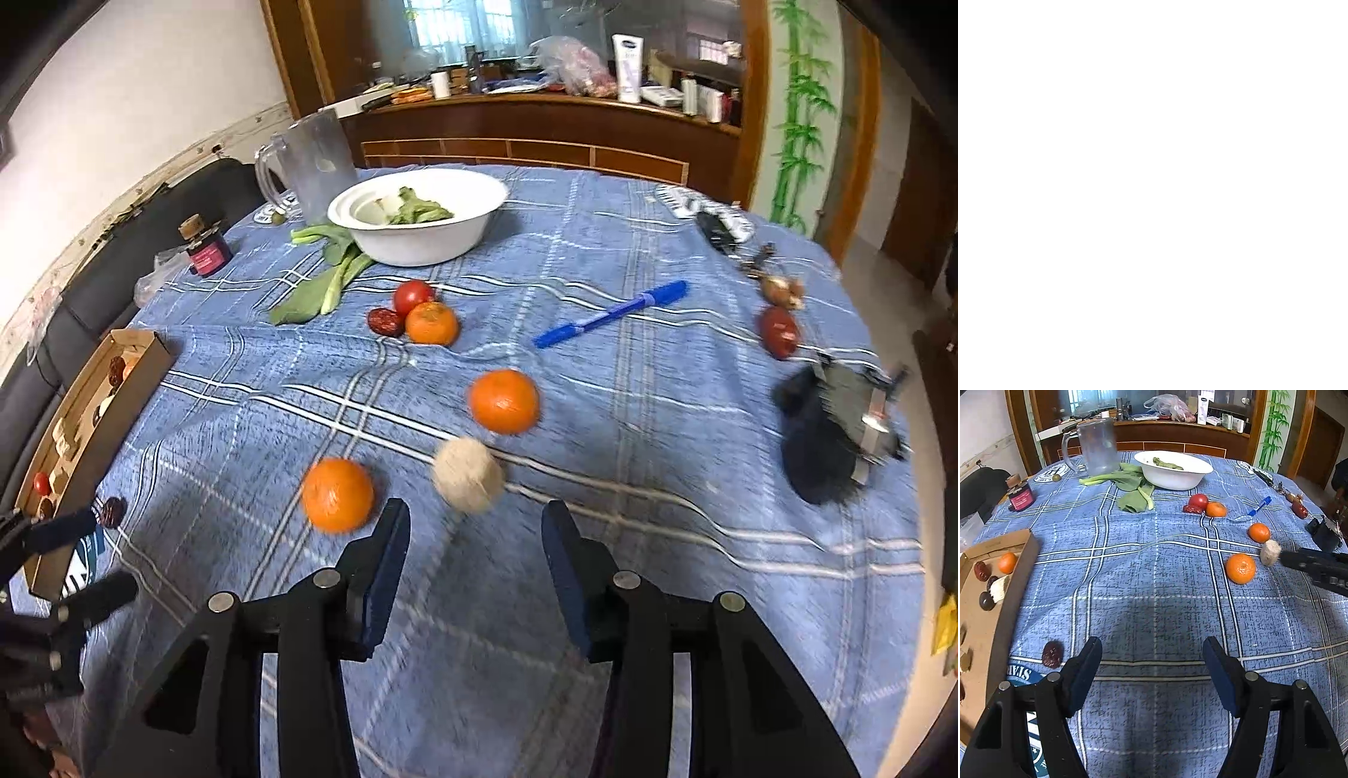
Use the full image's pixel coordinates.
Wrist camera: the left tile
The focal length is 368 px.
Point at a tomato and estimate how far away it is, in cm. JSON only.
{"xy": [414, 295], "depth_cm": 23.2}
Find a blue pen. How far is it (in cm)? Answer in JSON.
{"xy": [611, 315], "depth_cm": 22.3}
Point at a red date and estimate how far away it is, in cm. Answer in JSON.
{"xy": [780, 331], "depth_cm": 18.0}
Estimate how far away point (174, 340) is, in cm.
28.4
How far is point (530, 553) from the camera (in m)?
0.15
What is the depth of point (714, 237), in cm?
26.6
